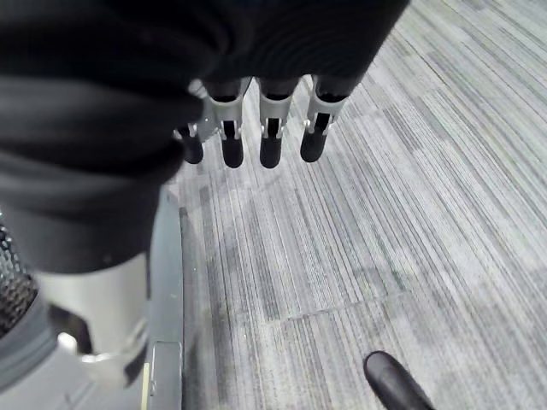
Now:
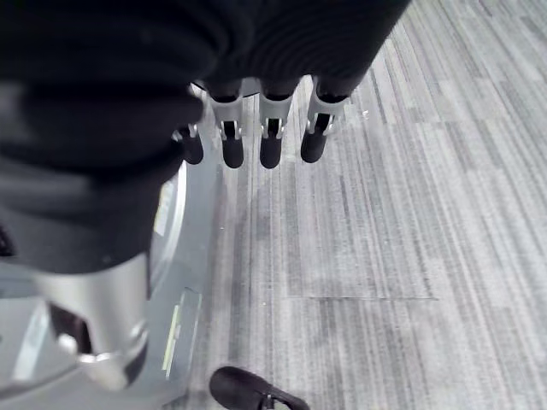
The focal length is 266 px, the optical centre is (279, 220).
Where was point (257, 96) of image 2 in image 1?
on the gripper
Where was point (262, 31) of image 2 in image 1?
on the gripper
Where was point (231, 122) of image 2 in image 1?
on the gripper
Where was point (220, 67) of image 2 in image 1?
on the gripper
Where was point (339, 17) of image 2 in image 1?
on the gripper
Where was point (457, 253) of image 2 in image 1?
on the gripper
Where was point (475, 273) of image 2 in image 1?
on the gripper
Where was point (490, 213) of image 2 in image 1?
on the gripper
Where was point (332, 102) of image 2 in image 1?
on the gripper
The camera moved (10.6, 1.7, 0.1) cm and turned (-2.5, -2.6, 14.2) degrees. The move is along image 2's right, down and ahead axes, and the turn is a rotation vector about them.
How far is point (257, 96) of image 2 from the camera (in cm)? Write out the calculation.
In image 1: it moves with the camera, so can't triangulate
Depth by eye: about 13.8 cm
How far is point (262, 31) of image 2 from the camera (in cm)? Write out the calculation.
In image 1: it moves with the camera, so can't triangulate
Depth by eye: about 6.5 cm
